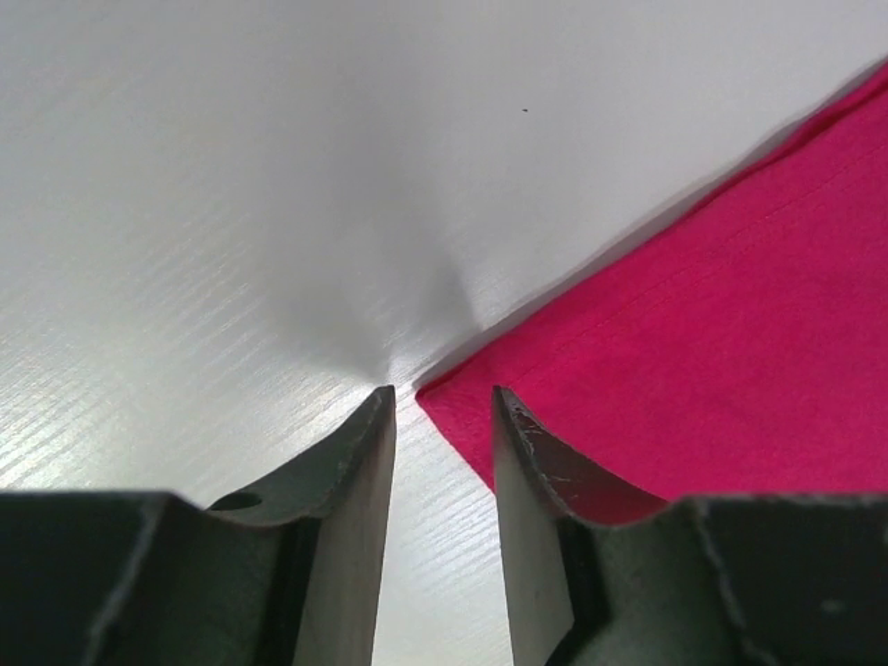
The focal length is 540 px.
**Question:** Is the red t-shirt located at (694, 347) right of the gripper or left of it?
**Answer:** right

**Question:** How far does the TCP still need to travel forward to reach the level of the red t-shirt located at (694, 347)?
**Answer:** 2.2 centimeters

